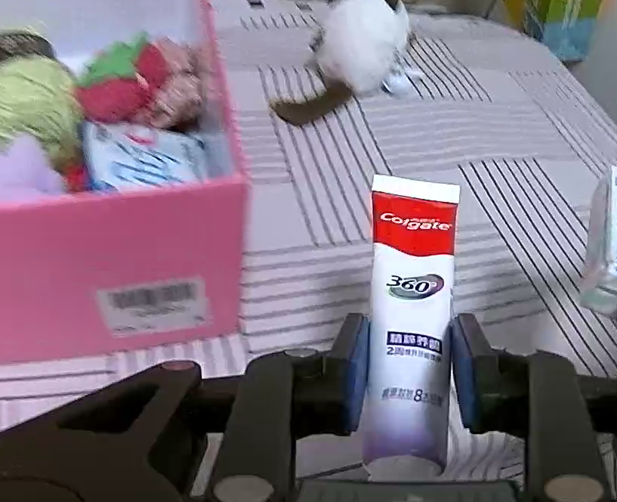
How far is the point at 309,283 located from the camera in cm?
32.3

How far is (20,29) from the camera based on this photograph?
336mm

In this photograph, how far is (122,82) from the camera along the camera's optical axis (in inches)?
12.46

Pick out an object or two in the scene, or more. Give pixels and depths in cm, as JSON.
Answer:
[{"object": "white fluffy plush", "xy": [362, 47], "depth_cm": 41.7}, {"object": "striped bed cover", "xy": [474, 151], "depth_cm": 42.2}, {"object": "green yarn ball", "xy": [20, 102], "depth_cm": 29.4}, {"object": "strawberry plush", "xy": [126, 83], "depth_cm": 31.8}, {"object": "pink box", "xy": [44, 274], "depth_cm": 21.8}]

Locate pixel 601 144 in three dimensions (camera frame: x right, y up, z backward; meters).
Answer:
(0.268, 0.096, -0.463)

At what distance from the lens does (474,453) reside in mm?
257

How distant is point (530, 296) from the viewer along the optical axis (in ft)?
1.093

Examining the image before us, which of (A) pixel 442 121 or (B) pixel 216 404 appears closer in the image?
(B) pixel 216 404

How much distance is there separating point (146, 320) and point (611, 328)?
0.274m

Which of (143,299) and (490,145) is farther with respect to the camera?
(490,145)

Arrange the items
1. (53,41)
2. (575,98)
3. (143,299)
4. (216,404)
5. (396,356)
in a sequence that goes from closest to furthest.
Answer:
(216,404) → (396,356) → (143,299) → (53,41) → (575,98)

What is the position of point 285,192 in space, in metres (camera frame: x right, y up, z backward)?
(-0.015, 0.038, -0.371)

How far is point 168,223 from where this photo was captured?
215 millimetres

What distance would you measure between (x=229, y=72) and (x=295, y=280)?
21.6cm

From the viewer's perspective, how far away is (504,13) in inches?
41.32

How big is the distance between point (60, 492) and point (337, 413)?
2.26 inches

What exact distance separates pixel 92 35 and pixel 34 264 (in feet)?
0.939

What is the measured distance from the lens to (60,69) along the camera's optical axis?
1.053ft
